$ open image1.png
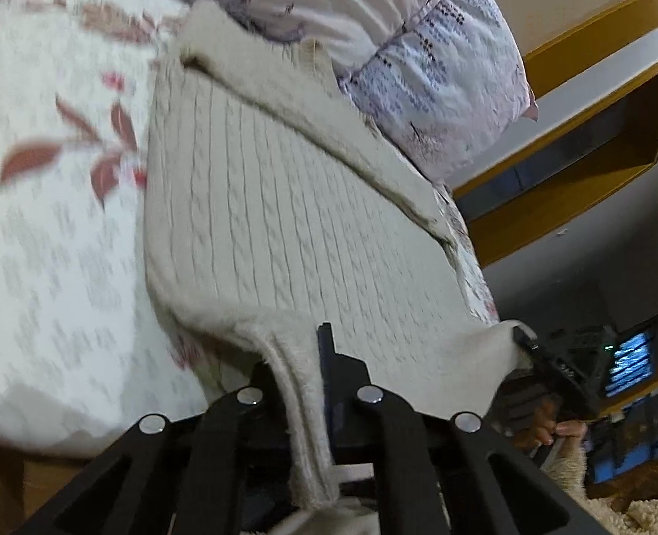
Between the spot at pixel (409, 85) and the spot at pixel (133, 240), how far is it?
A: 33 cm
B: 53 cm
B

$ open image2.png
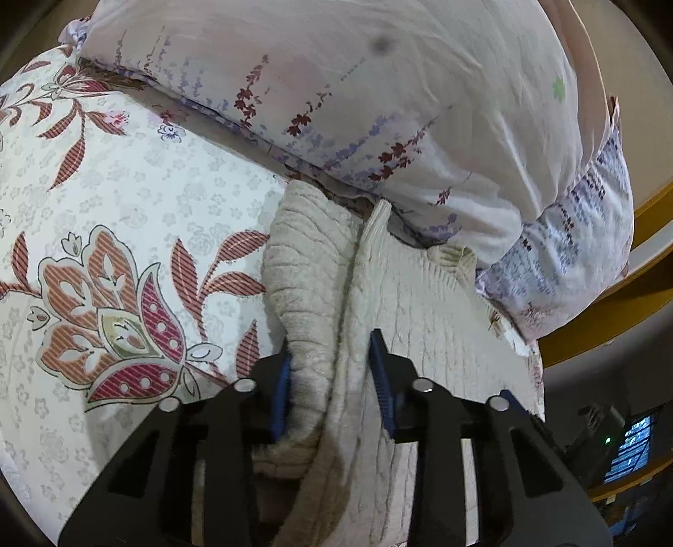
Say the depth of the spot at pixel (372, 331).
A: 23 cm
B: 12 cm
B

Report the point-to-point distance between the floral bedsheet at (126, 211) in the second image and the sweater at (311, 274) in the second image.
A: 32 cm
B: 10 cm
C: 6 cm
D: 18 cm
B

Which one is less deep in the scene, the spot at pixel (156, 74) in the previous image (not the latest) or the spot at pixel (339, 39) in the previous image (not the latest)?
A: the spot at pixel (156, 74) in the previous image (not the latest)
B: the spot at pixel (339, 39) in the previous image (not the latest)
A

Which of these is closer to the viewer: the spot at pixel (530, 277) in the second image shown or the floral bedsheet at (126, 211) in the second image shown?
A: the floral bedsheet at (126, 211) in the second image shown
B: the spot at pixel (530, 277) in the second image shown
A

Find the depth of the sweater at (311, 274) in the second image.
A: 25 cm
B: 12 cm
B

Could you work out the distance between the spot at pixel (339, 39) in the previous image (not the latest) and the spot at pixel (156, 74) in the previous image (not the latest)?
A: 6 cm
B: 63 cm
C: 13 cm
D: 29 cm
D

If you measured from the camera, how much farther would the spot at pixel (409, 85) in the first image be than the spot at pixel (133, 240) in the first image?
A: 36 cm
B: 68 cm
A

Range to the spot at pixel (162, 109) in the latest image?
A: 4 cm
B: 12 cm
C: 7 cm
B

